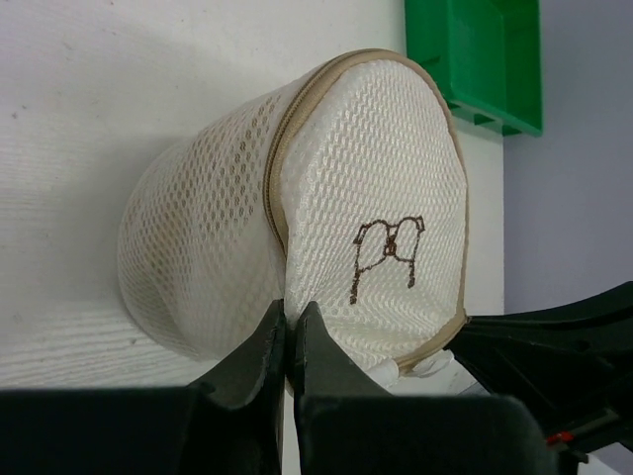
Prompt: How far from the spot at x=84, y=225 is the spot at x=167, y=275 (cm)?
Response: 8.3 cm or so.

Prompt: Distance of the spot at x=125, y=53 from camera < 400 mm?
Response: Yes.

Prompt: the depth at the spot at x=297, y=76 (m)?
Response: Its depth is about 0.333 m.

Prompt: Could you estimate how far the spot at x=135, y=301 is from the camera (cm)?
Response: Approximately 21.3 cm.

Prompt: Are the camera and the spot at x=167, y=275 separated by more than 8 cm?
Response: Yes.

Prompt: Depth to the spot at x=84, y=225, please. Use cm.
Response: Roughly 21.6 cm from the viewpoint.

